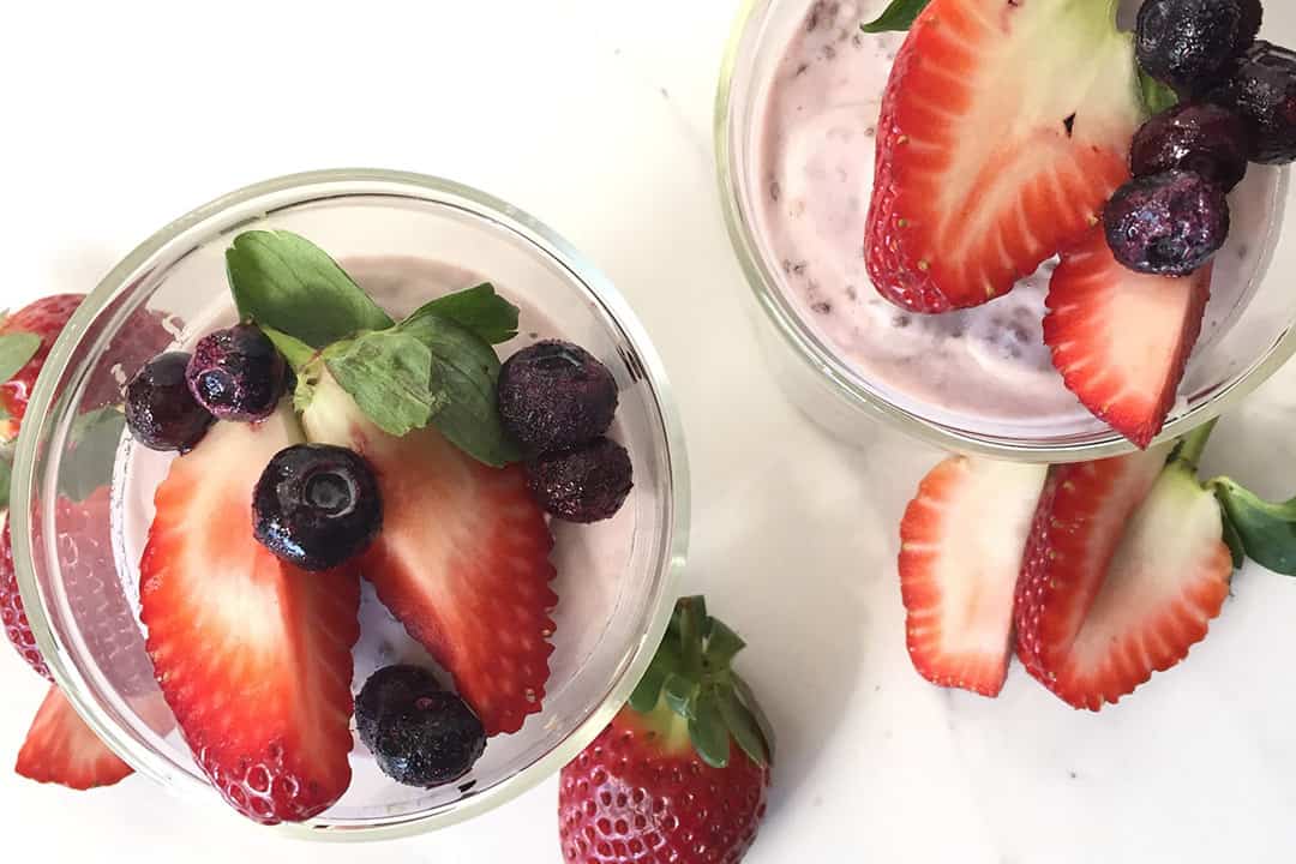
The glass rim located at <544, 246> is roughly 9 centimetres across.
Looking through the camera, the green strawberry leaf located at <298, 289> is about 23 centimetres away.
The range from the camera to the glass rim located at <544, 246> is 25 centimetres.
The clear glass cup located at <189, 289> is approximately 9 centimetres in width.
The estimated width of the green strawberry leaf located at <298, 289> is 1 centimetre.
